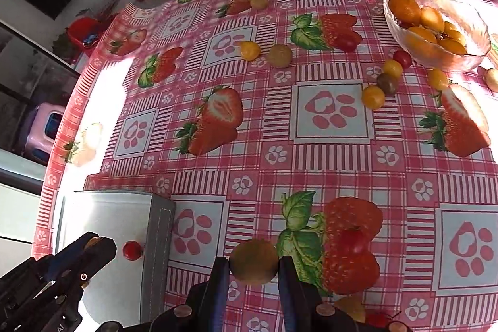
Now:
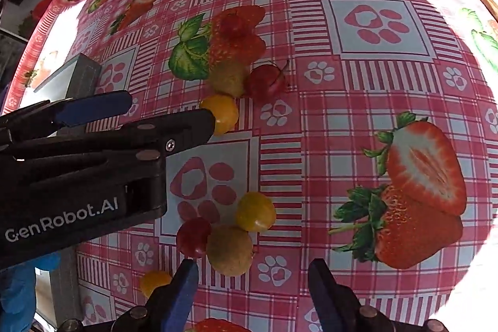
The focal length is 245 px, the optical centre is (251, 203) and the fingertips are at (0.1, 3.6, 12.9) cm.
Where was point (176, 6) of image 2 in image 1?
[273, 156]
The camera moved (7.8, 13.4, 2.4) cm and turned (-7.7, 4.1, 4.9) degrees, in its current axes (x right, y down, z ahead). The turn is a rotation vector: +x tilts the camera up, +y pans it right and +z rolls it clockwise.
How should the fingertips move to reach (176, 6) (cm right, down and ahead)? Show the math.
In image 1: (273, 156)
Lens distortion: too large to triangulate
Estimated depth ~ 18.5 cm
Right of the camera ~ -7.9 cm
Down from the camera ~ -20.6 cm
Offset = (right, down, depth) - fingertips = (-7.9, -20.6, 18.5) - (0.1, 3.6, 12.9) = (-8.0, -24.2, 5.6) cm
Between the fingers? no
